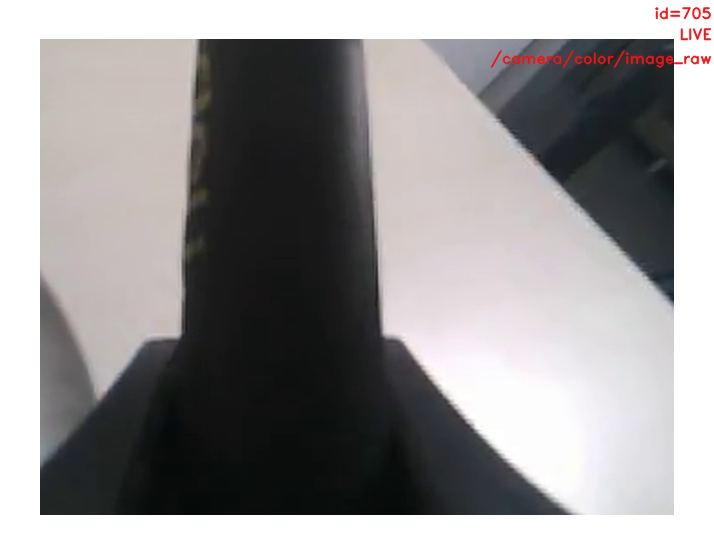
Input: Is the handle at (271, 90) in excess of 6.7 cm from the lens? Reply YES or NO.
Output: YES
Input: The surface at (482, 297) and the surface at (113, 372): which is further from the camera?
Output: the surface at (482, 297)
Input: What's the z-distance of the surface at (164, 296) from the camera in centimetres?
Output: 42.9 cm
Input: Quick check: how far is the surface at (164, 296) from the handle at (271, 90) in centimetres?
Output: 34.1 cm
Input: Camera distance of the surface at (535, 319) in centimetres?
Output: 68.5 cm
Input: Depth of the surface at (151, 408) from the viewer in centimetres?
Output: 9.4 cm
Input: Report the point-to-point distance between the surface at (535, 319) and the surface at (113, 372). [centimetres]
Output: 38.5 cm
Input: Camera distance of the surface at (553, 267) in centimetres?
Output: 77.9 cm
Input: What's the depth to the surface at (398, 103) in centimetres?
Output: 81.1 cm
